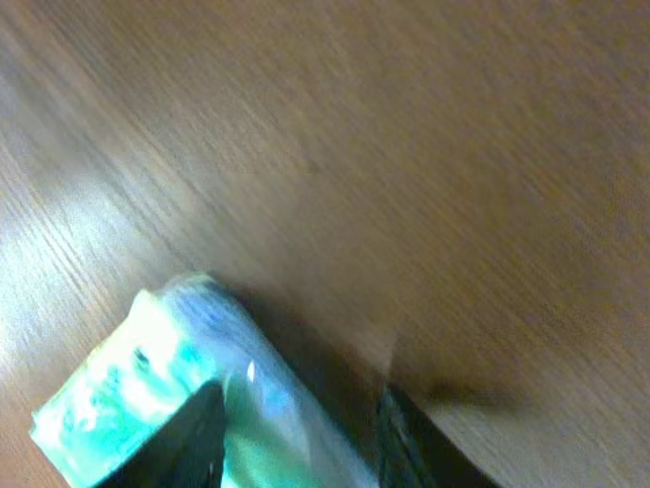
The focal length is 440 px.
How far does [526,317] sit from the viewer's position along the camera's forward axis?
0.311ft

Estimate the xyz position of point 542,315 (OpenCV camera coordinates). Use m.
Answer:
(0.045, 0.015, 0.094)

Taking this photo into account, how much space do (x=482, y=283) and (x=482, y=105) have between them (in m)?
0.04

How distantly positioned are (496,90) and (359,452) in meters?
0.09

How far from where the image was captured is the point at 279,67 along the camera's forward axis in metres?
0.10

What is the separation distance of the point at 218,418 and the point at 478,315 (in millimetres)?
59

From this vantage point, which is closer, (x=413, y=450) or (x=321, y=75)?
(x=413, y=450)

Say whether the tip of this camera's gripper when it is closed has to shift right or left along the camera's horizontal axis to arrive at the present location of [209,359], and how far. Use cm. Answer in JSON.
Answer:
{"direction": "left", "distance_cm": 2.1}

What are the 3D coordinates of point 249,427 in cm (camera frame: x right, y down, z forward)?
(-1.7, 4.2, 10.0)

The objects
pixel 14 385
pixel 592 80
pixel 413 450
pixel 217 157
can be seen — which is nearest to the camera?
pixel 413 450

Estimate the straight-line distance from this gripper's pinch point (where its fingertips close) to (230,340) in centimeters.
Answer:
2.1

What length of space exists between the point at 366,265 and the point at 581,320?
45 mm

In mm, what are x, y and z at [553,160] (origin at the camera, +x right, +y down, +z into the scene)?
(46, -17, 92)

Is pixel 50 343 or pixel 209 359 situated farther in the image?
pixel 50 343

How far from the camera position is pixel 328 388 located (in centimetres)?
10.7

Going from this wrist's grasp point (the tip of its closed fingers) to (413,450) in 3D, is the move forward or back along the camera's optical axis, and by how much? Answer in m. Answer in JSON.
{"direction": "back", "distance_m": 0.029}

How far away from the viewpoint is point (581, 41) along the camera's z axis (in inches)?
3.51

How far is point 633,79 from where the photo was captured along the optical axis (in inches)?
3.44

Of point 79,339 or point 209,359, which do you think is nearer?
point 209,359

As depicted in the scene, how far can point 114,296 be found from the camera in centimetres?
12.2

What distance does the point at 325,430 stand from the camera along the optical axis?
0.342 ft

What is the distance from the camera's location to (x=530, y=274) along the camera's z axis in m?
0.09

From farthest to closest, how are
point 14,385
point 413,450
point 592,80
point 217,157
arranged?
point 14,385 > point 217,157 > point 592,80 > point 413,450

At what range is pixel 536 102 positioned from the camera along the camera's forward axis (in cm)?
9.2

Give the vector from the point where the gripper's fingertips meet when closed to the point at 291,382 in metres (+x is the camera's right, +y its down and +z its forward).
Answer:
(-0.002, -0.001, 0.010)

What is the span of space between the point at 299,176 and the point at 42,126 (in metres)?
0.08
